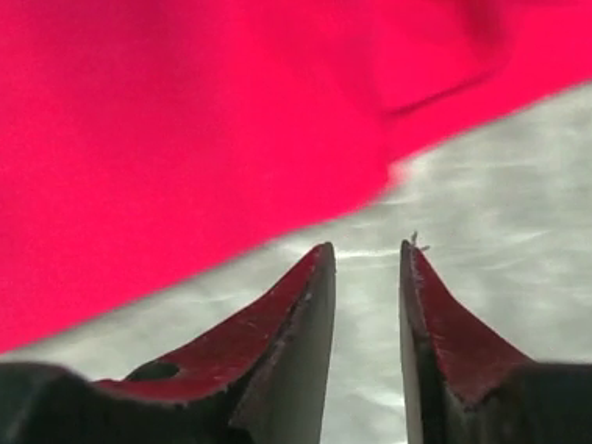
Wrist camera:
Operator: Would lining up on the red cloth seen at (x=172, y=32) mean heading right?
Robot: no
Operator: What forward distance along the approach axis separates the fingertips from the red cloth seen at (x=172, y=32)? In centimeters, please. Number only.
Robot: 13.2
